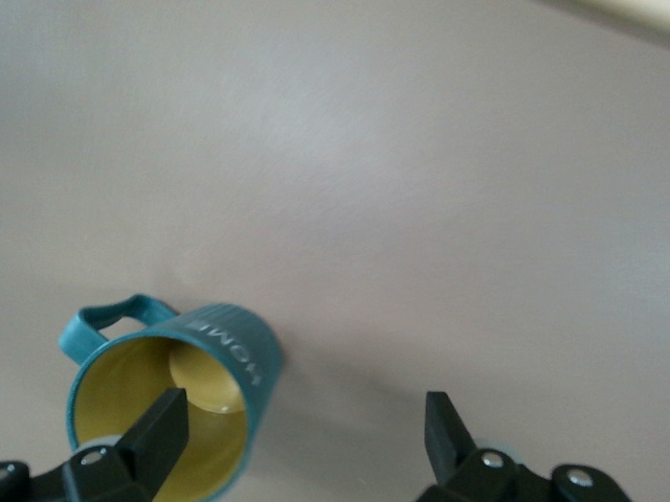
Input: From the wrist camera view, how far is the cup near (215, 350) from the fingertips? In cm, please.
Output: That's about 5.6 centimeters.
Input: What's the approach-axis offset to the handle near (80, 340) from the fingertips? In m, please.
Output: Looks like 0.050 meters.
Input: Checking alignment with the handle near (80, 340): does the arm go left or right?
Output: Easy: left.
